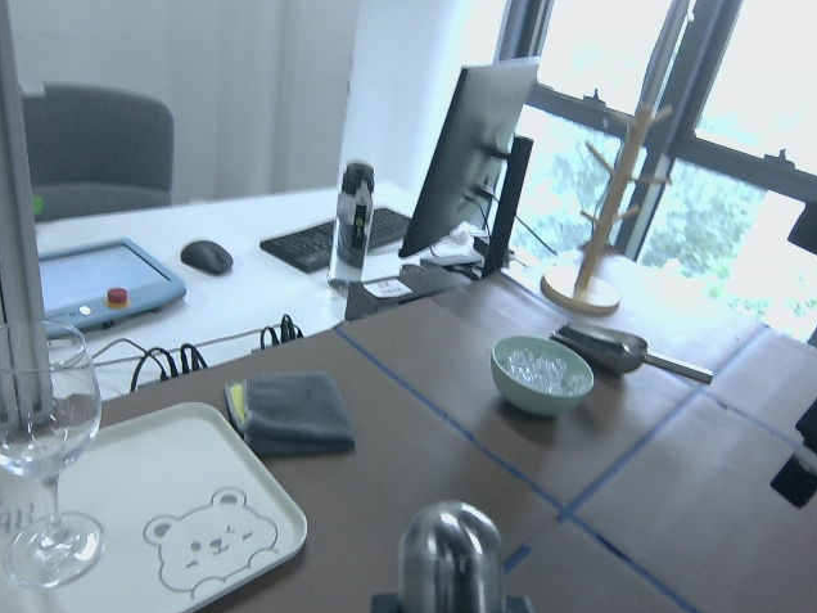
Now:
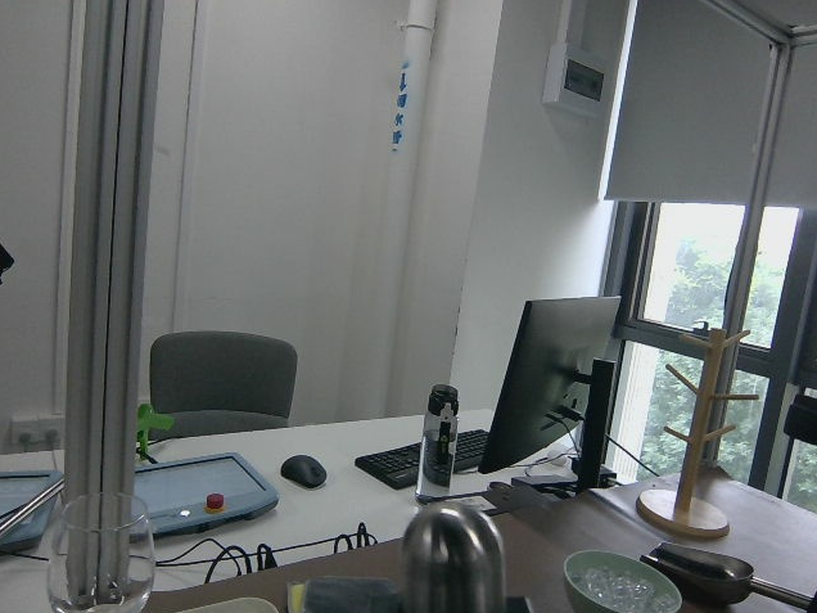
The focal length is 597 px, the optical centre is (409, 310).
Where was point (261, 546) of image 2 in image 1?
[185, 346]
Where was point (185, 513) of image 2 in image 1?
[85, 310]
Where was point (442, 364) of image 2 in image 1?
[333, 126]
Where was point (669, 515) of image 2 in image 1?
[570, 294]
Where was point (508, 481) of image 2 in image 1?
[417, 262]
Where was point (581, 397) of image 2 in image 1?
[492, 174]
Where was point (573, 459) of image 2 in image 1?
[476, 237]
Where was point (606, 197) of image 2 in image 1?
out of view
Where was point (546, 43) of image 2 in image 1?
out of view
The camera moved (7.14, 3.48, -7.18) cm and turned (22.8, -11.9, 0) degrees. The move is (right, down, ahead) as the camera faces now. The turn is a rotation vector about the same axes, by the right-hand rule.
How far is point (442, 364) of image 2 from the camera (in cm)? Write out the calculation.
In image 1: (333, 126)
Lens distortion: small
Without the rotation = (333, 126) rotated by (-22.8, 11.9, 0) degrees = (460, 370)
Disparity in x = 460 − 442 = 18 px
Pixels from centre = 460 − 409 = 51 px
Depth = (focal length × move right − pixels from centre × move ahead) / disparity = (597 × 7.14 − 51 × (-7.18)) / 18 = (4262.58 − (-366.18)) / 18 = 4628.76 / 18 = 257.2 cm
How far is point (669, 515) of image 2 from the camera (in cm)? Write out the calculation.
In image 1: (570, 294)
Lens distortion: small
Without the rotation = (570, 294) rotated by (-22.8, 11.9, 0) degrees = (733, 553)
Disparity in x = 733 − 669 = 64 px
Pixels from centre = 733 − 409 = 324 px
Depth = (focal length × move right − pixels from centre × move ahead) / disparity = (597 × 7.14 − 324 × (-7.18)) / 64 = (4262.58 − (-2326.32)) / 64 = 6588.9 / 64 = 103.0 cm
